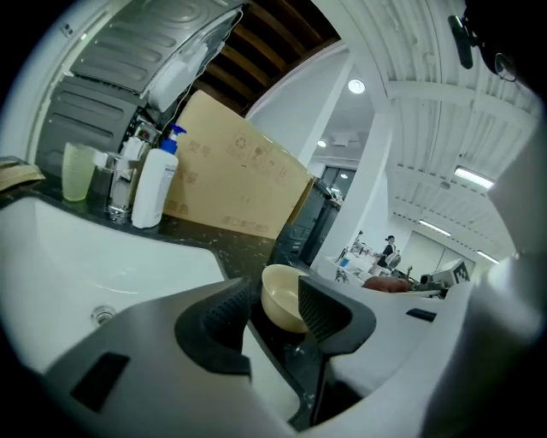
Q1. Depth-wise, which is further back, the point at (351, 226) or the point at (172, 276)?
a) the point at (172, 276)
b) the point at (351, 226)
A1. b

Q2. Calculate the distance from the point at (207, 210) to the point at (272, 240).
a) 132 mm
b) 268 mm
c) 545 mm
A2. b

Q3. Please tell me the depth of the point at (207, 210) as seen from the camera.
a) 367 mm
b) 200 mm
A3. a

